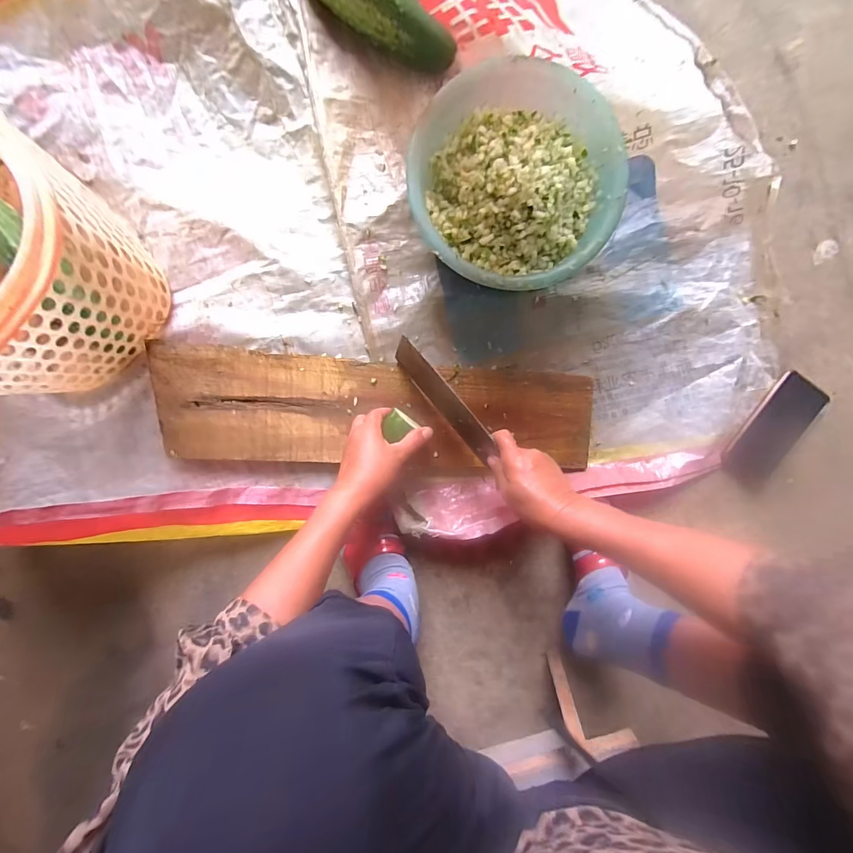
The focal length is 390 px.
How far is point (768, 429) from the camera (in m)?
0.57
